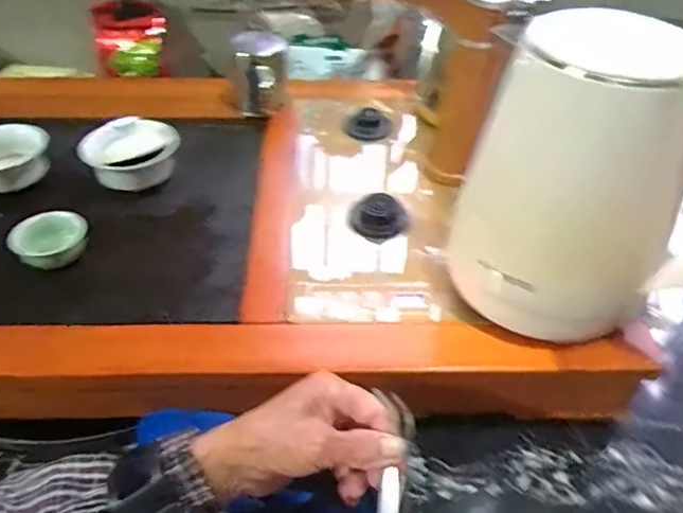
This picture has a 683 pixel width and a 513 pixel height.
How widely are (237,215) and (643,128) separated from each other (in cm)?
36.6

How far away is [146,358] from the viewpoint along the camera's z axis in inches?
17.20

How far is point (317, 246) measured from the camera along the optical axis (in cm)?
129.1

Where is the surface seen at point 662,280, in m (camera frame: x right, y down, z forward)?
(0.222, 0.016, 0.414)

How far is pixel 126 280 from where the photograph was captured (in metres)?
0.564

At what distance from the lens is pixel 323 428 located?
0.359 meters

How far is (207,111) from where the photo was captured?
0.803m

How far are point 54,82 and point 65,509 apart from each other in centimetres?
65.3

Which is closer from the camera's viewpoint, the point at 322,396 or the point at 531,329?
the point at 322,396

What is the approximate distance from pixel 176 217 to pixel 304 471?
0.340 metres

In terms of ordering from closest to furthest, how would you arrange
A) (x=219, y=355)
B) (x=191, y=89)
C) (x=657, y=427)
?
1. (x=219, y=355)
2. (x=657, y=427)
3. (x=191, y=89)

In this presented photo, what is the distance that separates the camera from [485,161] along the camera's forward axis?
0.447 metres

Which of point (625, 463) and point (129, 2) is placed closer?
point (625, 463)

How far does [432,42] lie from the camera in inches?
26.71

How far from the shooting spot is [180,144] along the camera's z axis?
62.9 cm

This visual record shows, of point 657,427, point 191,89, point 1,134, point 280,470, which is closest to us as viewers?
point 280,470

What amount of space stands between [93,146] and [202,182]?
116 millimetres

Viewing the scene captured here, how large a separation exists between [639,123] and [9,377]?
0.456 metres

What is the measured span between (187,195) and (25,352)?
23.6 cm

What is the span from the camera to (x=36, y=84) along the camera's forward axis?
802 mm

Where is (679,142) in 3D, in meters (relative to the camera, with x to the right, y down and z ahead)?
(0.201, -0.068, 0.357)

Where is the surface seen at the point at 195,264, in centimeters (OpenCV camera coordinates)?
(-13.7, 0.7, 56.0)

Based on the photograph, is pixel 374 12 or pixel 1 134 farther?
pixel 374 12
